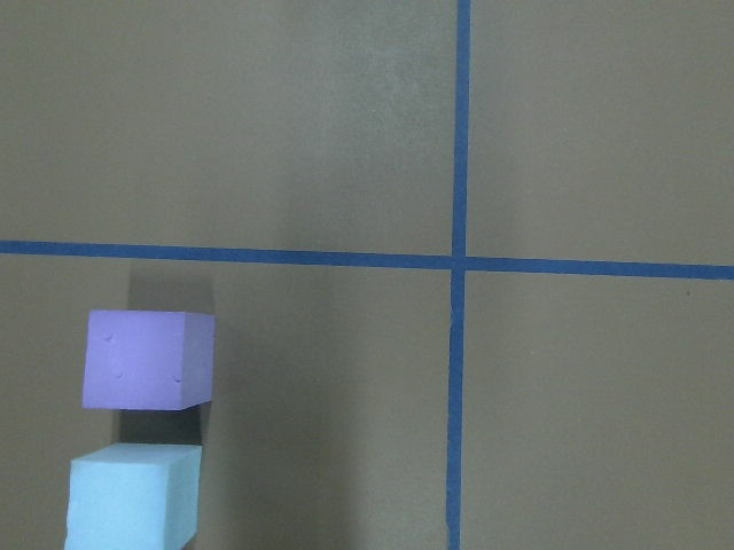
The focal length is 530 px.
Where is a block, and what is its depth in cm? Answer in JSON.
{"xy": [149, 358], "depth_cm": 32.5}
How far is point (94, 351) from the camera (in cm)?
32.6
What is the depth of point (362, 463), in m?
0.37
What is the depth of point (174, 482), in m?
0.33
